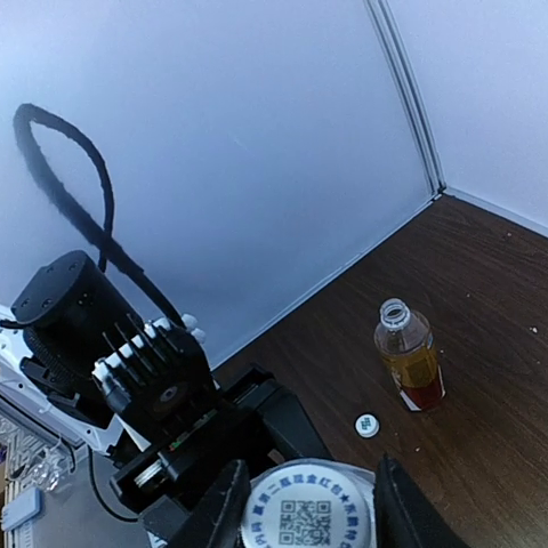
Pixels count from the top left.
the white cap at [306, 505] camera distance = 2.9 in.
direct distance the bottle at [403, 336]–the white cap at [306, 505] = 13.4 in.
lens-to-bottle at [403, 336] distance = 15.7 in.
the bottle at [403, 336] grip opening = 2.3 in.
